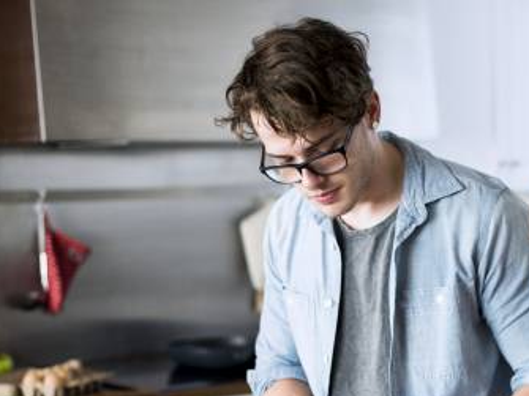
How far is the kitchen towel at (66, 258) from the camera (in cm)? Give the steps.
Opposite edges: (48, 216), (48, 311)
Physical span ≈ 31.3 cm
Apparent span = 311 − 216 = 95 px
Focal length ≈ 1390 px
Distance from the camera = focal length × physical span ÷ apparent span = 1390 × 31.3 ÷ 95 = 458.0 cm
